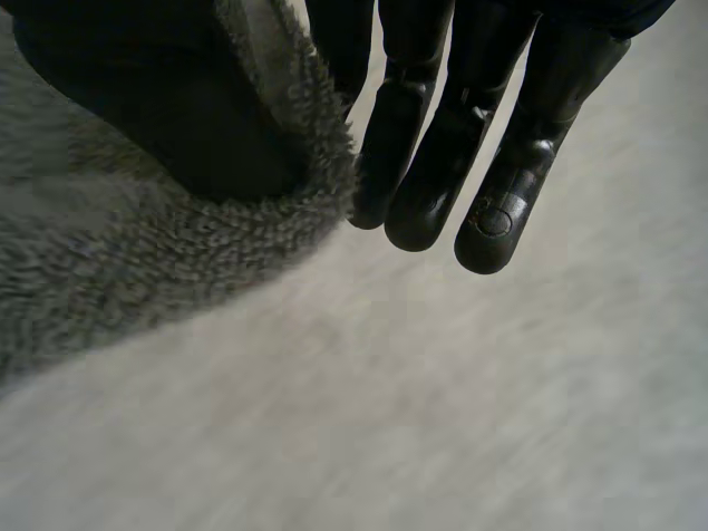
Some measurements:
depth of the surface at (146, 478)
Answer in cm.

50.6cm.

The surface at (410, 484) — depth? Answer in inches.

23.2in.

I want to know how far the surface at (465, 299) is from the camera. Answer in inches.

26.0in.

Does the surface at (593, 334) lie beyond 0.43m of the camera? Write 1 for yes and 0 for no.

1

